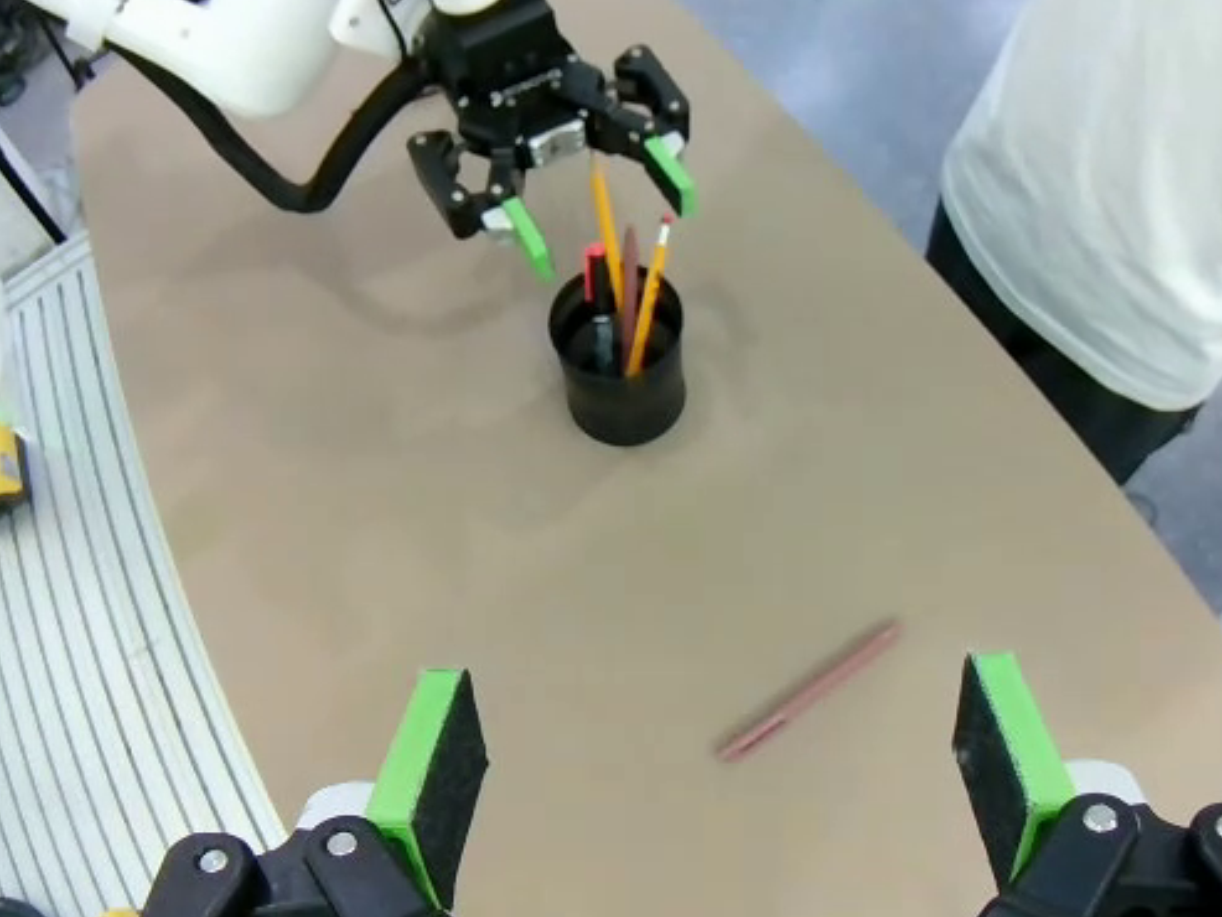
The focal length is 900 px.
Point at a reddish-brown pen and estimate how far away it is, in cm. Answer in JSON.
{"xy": [804, 692], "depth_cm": 53.4}
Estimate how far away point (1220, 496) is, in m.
1.584
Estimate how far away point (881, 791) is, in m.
0.513
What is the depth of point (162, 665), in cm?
66.4
